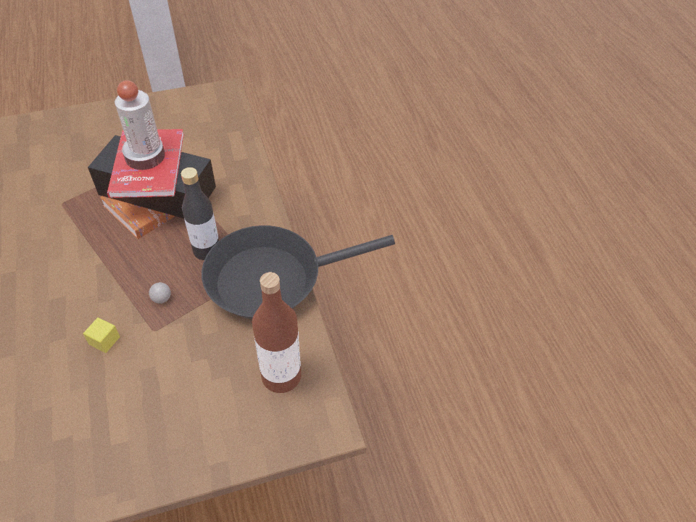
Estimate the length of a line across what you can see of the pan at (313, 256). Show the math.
Real span ≈ 40.4 cm
Endpoints: (203, 284), (393, 237)
Span in pixels = √((393 - 203)² + (284 - 237)²) = 196 px
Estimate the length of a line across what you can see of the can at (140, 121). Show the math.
Real span ≈ 6.5 cm
Endpoints: (122, 127), (154, 118)
Span in pixels = √((154 - 122)² + (127 - 118)²) = 33 px
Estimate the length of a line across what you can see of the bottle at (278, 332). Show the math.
Real span ≈ 7.2 cm
Endpoints: (253, 334), (297, 331)
Span in pixels = √((297 - 253)² + (334 - 331)²) = 44 px
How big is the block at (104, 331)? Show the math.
Real span ≈ 5.4 cm
Endpoints: (92, 346), (111, 324)
Span in pixels = √((111 - 92)² + (346 - 324)²) = 29 px
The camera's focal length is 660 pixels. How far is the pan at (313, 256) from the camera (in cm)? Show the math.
Depth = focal length × real span / span in pixels = 660 × 40.4 / 196 = 136.0 cm
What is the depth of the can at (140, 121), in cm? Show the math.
Depth = focal length × real span / span in pixels = 660 × 6.5 / 33 = 130.0 cm
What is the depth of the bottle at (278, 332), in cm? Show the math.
Depth = focal length × real span / span in pixels = 660 × 7.2 / 44 = 108.0 cm
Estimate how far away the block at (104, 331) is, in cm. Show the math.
Depth = focal length × real span / span in pixels = 660 × 5.4 / 29 = 122.9 cm
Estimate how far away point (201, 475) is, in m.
1.13
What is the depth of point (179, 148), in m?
1.45
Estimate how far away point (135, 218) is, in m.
1.46
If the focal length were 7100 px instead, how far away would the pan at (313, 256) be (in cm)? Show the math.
Depth = focal length × real span / span in pixels = 7100 × 40.4 / 196 = 1463.5 cm
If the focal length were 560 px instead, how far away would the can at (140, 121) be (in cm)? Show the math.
Depth = focal length × real span / span in pixels = 560 × 6.5 / 33 = 110.3 cm
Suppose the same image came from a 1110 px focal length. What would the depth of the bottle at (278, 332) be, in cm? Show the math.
Depth = focal length × real span / span in pixels = 1110 × 7.2 / 44 = 181.6 cm
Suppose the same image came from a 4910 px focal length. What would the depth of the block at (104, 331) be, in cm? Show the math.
Depth = focal length × real span / span in pixels = 4910 × 5.4 / 29 = 914.3 cm
